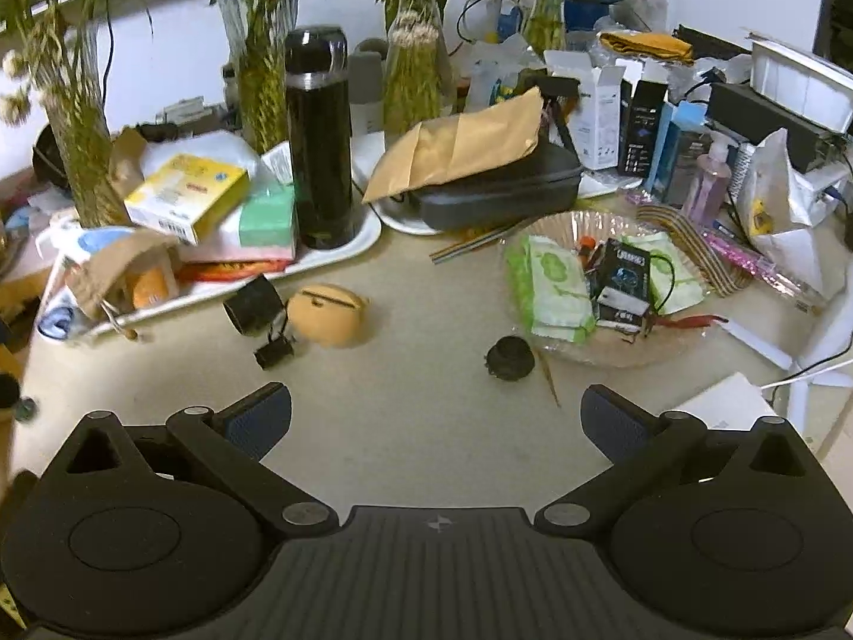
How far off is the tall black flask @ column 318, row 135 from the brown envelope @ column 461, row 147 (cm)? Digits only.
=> 15.0
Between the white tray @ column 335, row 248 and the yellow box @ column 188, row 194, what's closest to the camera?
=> yellow box
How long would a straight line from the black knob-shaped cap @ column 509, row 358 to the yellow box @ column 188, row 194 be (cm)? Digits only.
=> 35.1
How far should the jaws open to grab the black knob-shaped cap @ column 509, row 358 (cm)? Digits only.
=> 3.9
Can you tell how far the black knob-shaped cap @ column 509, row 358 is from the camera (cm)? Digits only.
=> 35.8
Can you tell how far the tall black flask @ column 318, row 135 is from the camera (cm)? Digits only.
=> 40.7
